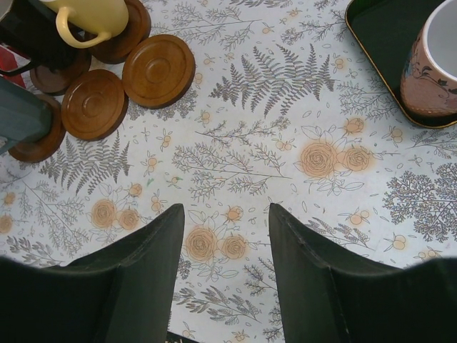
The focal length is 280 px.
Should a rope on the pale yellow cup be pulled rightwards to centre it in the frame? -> yes
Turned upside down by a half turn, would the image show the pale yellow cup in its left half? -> no
